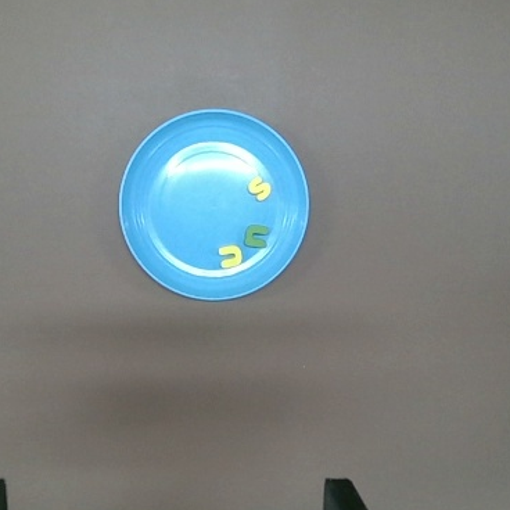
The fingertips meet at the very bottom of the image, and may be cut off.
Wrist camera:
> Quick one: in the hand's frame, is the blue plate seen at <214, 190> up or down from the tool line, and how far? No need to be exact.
The gripper should go 13 cm up.
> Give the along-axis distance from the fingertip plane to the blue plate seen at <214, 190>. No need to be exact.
42 cm along the approach axis.
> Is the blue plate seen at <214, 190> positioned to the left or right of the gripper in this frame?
Right!
